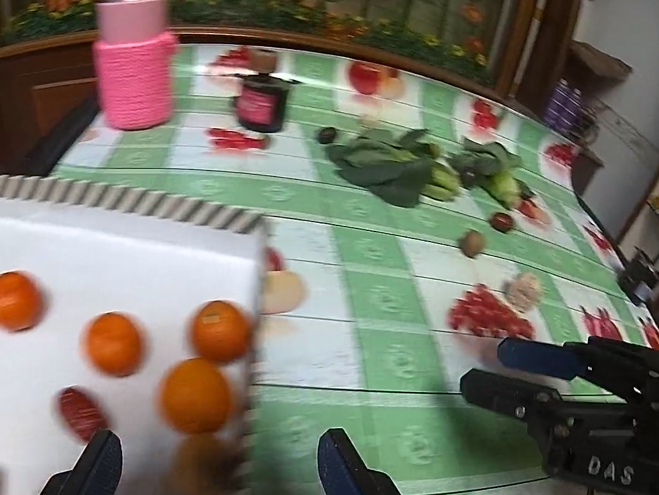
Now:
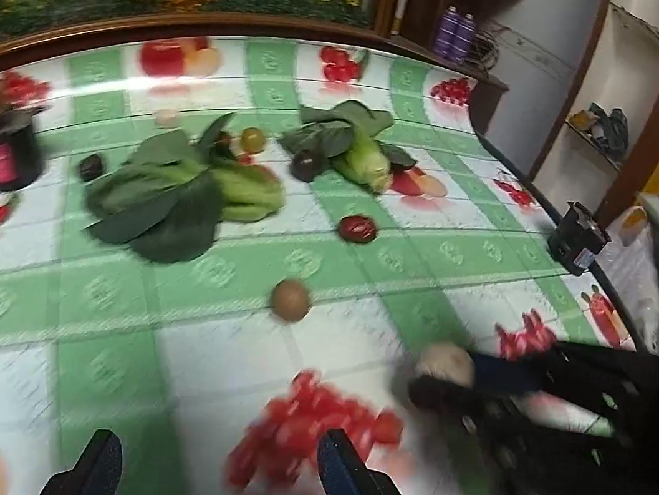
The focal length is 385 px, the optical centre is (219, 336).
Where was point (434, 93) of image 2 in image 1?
[547, 152]
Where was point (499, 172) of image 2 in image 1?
[588, 222]
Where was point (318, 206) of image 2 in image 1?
[475, 204]
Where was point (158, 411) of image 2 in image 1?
[406, 277]
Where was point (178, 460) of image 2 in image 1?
[421, 305]
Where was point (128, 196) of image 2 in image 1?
[365, 159]
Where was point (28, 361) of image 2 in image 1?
[313, 229]
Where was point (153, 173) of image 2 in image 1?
[385, 149]
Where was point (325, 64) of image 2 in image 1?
[475, 112]
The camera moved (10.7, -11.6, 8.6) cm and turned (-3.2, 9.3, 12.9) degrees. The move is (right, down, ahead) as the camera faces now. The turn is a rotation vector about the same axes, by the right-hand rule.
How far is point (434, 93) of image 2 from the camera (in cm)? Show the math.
Match in image 1: (547, 152)
Lens distortion: too large to triangulate
Depth by eye: about 39.6 cm
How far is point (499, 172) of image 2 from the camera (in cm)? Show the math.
Match in image 1: (588, 222)
Lens distortion: too large to triangulate
Depth by eye: about 37.7 cm
